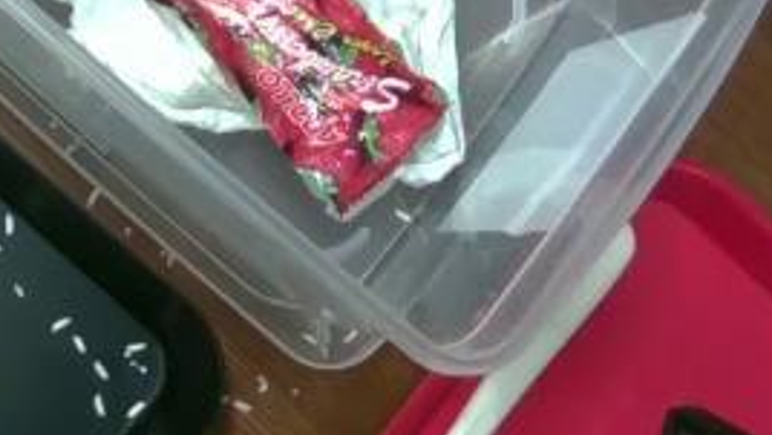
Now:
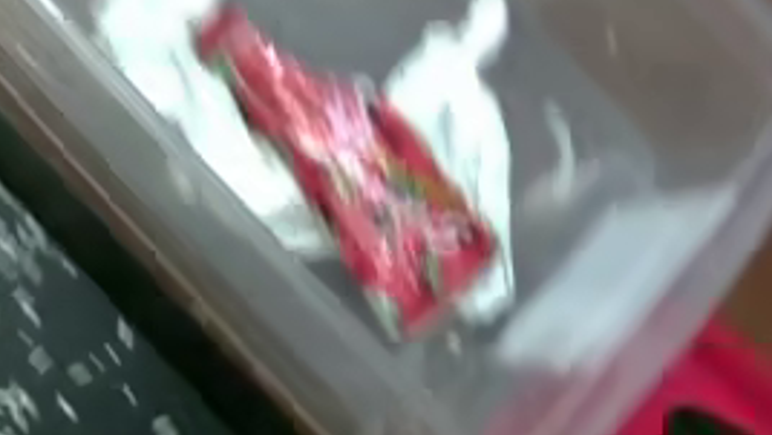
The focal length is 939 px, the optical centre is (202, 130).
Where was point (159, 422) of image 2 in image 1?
[60, 324]
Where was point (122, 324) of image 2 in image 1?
[8, 216]
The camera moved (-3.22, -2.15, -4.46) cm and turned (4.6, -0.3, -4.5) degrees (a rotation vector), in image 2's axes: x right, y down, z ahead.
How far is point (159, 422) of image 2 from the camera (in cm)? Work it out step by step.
In image 1: (60, 324)
Lens distortion: small
With the camera's turn undone = (60, 324) rotated by (-4.6, 0.3, 4.5) degrees = (44, 392)
Shift in x = 44 − 159 = -115 px
Pixels from centre = 44 − 202 = -158 px
Depth = (focal length × move right − pixels from centre × move ahead) ÷ shift = (939 × (-3.22) − (-158) × (-4.46)) ÷ (-115) = (-3023.58 − 704.68) ÷ (-115) = -3728.26 ÷ (-115) = 32.4 cm
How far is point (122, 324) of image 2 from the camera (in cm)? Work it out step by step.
In image 1: (8, 216)
Lens distortion: small
With the camera's turn undone = (8, 216) rotated by (-4.6, 0.3, 4.5) degrees = (2, 277)
Shift in x = 2 − 122 = -120 px
Pixels from centre = 2 − 202 = -200 px
Depth = (focal length × move right − pixels from centre × move ahead) ÷ shift = (939 × (-3.22) − (-200) × (-4.46)) ÷ (-120) = (-3023.58 − 892) ÷ (-120) = -3915.58 ÷ (-120) = 32.6 cm
